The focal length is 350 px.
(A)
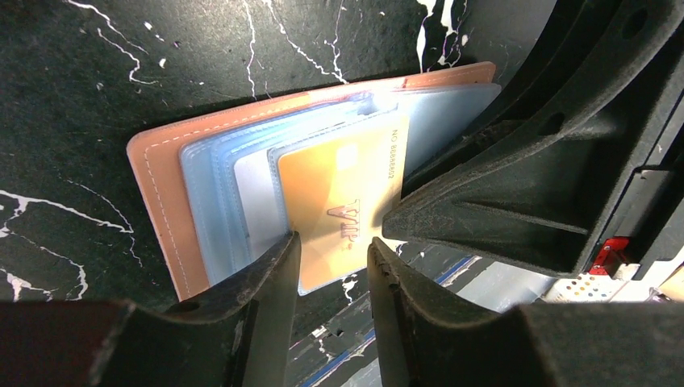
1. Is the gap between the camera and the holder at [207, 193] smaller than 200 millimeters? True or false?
True.
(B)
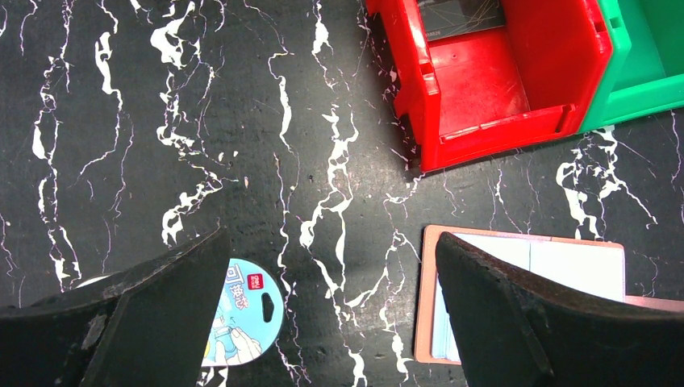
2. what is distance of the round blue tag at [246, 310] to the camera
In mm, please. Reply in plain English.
From the viewpoint of this photo, the round blue tag at [246, 310] is 266 millimeters away.
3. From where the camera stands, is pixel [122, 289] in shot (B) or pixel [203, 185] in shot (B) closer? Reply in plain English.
Looking at pixel [122, 289] in shot (B) and pixel [203, 185] in shot (B), what sits nearer the lens is pixel [122, 289] in shot (B).
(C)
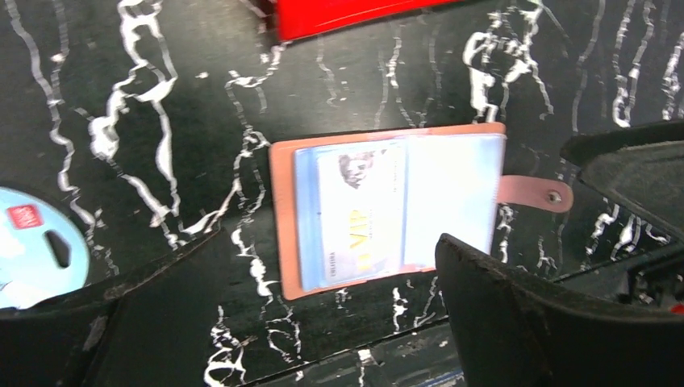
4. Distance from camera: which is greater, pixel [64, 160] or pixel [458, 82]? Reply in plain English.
Between pixel [64, 160] and pixel [458, 82], the one lying at greater depth is pixel [458, 82].
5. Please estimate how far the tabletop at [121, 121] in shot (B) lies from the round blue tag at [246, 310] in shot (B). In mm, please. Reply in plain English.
The vector from the tabletop at [121, 121] in shot (B) to the round blue tag at [246, 310] in shot (B) has a length of 181 millimeters.
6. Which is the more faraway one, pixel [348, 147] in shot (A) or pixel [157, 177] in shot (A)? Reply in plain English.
Checking pixel [348, 147] in shot (A) against pixel [157, 177] in shot (A), the farther from the camera turns out to be pixel [348, 147] in shot (A).
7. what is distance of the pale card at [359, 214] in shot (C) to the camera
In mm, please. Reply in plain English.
The depth at the pale card at [359, 214] in shot (C) is 218 millimeters.
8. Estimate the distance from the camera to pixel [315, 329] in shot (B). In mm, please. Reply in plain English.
Judging by eye, pixel [315, 329] in shot (B) is 268 millimeters from the camera.
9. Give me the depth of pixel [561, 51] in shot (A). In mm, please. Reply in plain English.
Pixel [561, 51] in shot (A) appears at a camera distance of 129 millimeters.
